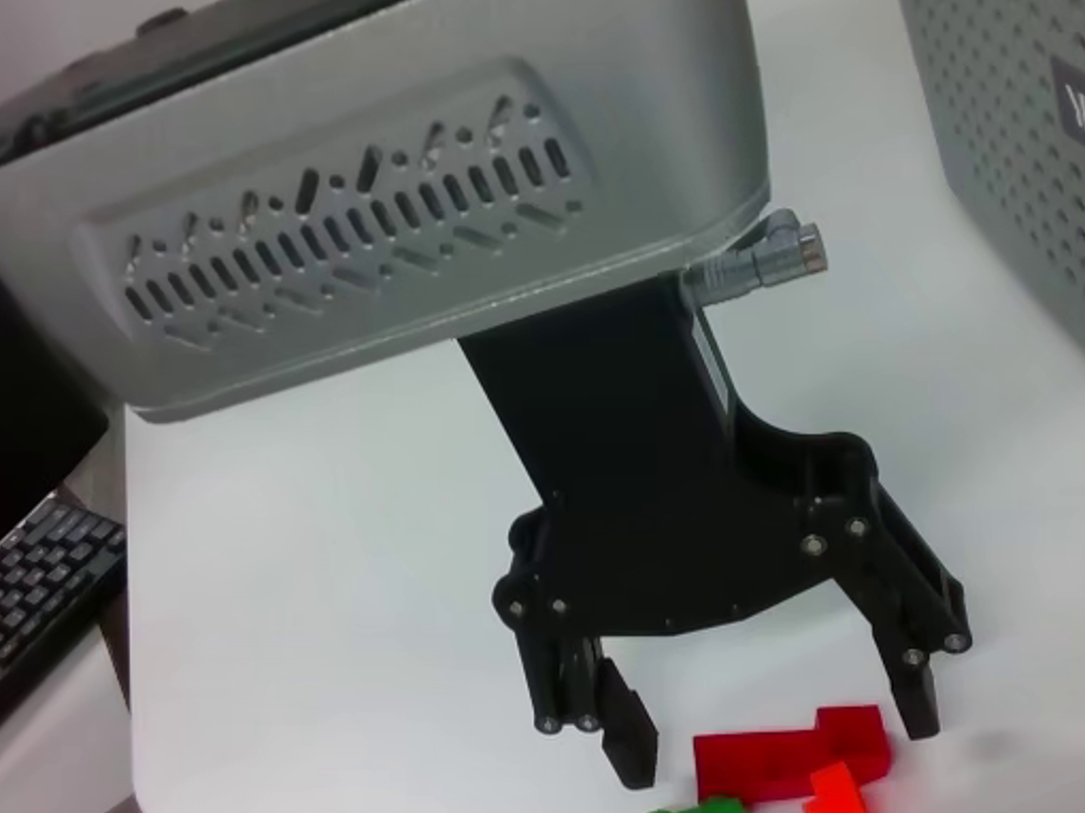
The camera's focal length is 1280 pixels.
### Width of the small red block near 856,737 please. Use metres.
0.014 metres

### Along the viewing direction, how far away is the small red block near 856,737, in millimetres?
I'd estimate 317 millimetres.

